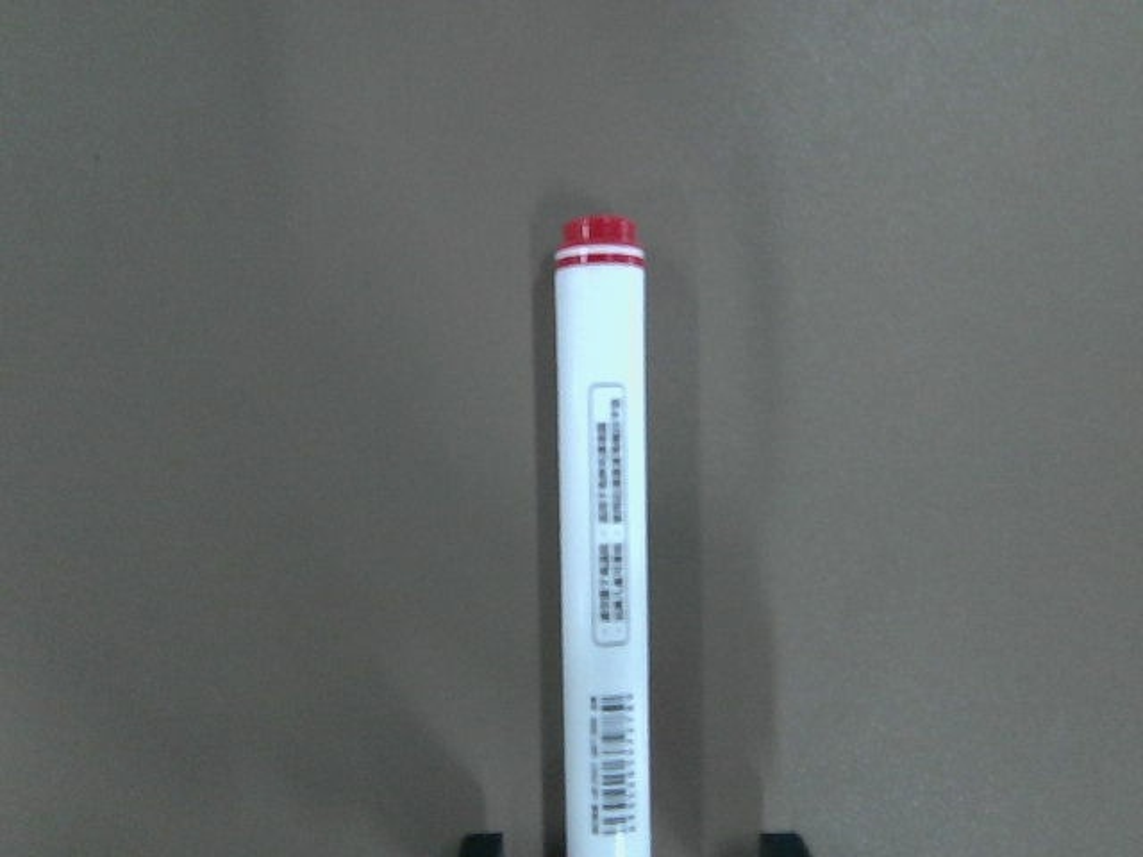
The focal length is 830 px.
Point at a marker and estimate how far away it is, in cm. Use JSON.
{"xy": [600, 382], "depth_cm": 13.9}
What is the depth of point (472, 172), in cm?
15.1
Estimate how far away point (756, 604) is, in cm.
15.4
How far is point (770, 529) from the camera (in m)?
0.154
